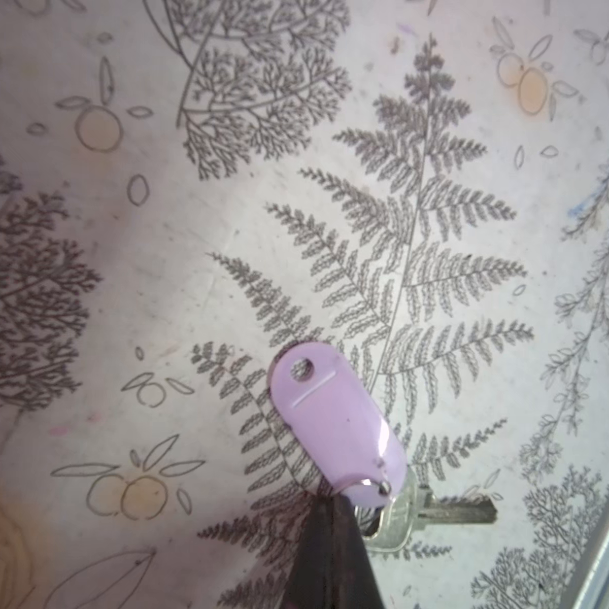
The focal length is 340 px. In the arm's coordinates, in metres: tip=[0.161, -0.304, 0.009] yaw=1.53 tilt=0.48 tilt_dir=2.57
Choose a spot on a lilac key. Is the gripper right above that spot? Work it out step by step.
Lilac key: pixel (325, 404)
Where the gripper would land: (325, 508)
Error right in the picture: about -0.001 m
Error up in the picture: about 0.029 m
Picture right, in the arm's axes = (cos(yaw), sin(yaw)) = (cos(1.53), sin(1.53)) = (0.041, 0.999)
Picture up, in the arm's axes = (-sin(yaw), cos(yaw)) = (-0.999, 0.041)
Move = error right * picture right + error up * picture up = -0.001 * (0.041, 0.999) + 0.029 * (-0.999, 0.041) = (-0.029, 0.000) m
Goal = tip + move = (0.161, -0.304) + (-0.029, 0.000) = (0.132, -0.304) m
Length of the move = sqrt((-0.029)^2 + 0.000^2) = 0.029 m
Lined up (within 0.02 m)? 0.029 >= 0.02, so no
